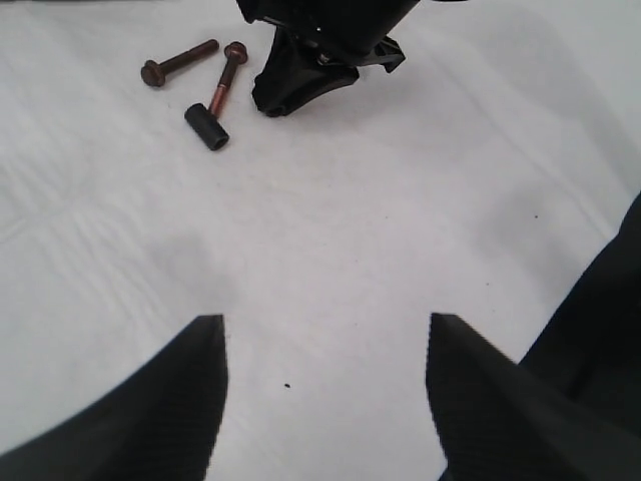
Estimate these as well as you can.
the depth at the spot at pixel [190, 36] in cm? No need to be exact.
=> around 42 cm
Could you check which is nearer to the camera, the spot at pixel [464, 302] or the spot at pixel [594, 221]?
=> the spot at pixel [464, 302]
Based on this photo, what's the distance between the spot at pixel [594, 221] and the spot at pixel [464, 302] in cm? No need to be exact.
=> around 19 cm
Is the spot at pixel [257, 258] at a shallower depth than the spot at pixel [370, 127]?
=> yes
